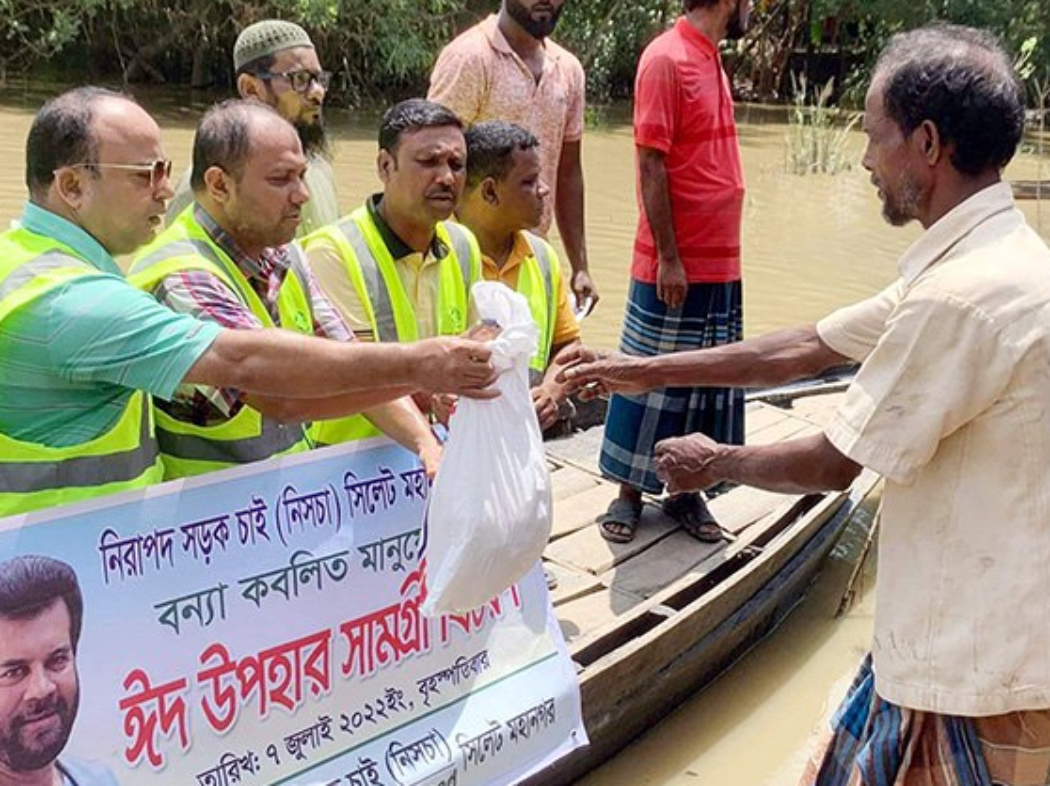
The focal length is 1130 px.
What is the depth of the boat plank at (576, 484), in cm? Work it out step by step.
Endpoints: (552, 491), (596, 475)
True size ≈ 20.6 cm
Apparent size = √((596 − 552)² + (491 − 475)²) = 47 px
Distance from the camera = focal length × true size ÷ apparent size = 1130 × 20.6 ÷ 47 = 495.3 cm
